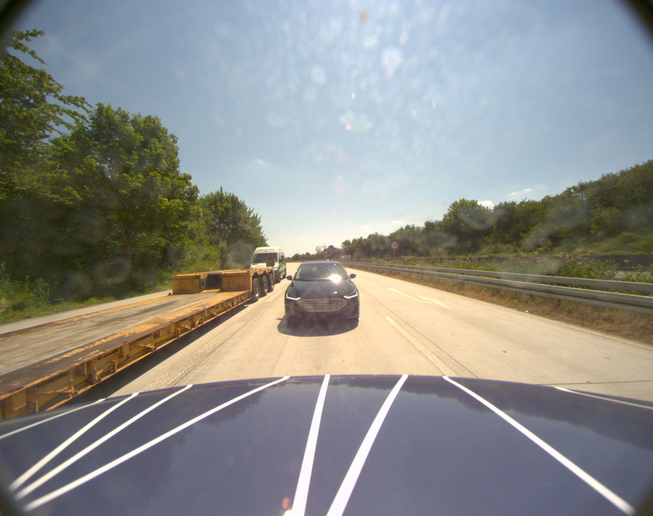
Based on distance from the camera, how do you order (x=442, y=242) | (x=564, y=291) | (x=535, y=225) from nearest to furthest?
1. (x=564, y=291)
2. (x=535, y=225)
3. (x=442, y=242)

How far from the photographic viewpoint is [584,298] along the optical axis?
197 inches

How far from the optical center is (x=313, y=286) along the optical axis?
5768 millimetres

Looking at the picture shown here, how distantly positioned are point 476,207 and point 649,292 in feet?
114

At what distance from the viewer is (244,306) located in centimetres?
736

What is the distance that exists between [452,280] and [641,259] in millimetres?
15138

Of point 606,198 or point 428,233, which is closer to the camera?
point 606,198

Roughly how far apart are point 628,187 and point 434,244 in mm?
25924

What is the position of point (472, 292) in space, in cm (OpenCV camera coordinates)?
(571, 125, 903)

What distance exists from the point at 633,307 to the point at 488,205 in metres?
38.1

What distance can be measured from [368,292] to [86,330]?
9126 millimetres

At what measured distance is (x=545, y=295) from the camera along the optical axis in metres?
5.96

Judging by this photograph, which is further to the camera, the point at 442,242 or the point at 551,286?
the point at 442,242

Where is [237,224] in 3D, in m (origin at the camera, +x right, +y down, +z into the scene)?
(-13.84, -5.51, 35.23)

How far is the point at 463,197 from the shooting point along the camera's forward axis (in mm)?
37095

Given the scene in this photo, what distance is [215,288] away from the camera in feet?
27.6

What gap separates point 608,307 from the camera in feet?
15.2

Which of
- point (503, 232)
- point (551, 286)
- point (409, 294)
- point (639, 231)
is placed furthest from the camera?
point (503, 232)

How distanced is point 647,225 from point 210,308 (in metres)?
28.2

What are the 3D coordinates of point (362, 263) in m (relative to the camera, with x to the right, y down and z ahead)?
(4.88, 0.47, 32.03)

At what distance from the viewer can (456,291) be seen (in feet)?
31.0

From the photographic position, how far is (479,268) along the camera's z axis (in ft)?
34.9

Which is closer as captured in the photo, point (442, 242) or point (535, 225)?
point (535, 225)
